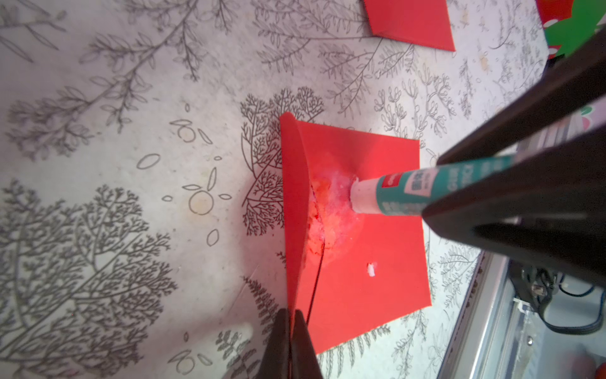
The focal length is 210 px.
**distance from camera to the spot at pixel <82, 210> in centimetres? Return JSON.**
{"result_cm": 6.8}

**So is the spot at pixel <298, 233> further from the camera than 20cm, would you say? Return JSON.**
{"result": false}

**The spot at pixel <305, 73> or the spot at pixel <410, 295>, which one's closer? Return JSON.**
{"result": "spot at pixel <305, 73>"}

**depth of the spot at pixel <209, 136>
(in centimetres) Return JSON.**
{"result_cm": 8.6}

**I need the actual distance from the spot at pixel <298, 233> to the spot at pixel <410, 295>, not the on-screen one. (in centimetres) Return JSON.**
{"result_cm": 9.8}

**Find the distance between the spot at pixel <387, 208> and the camera. (in centimetres) Return JSON.**
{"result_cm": 9.6}

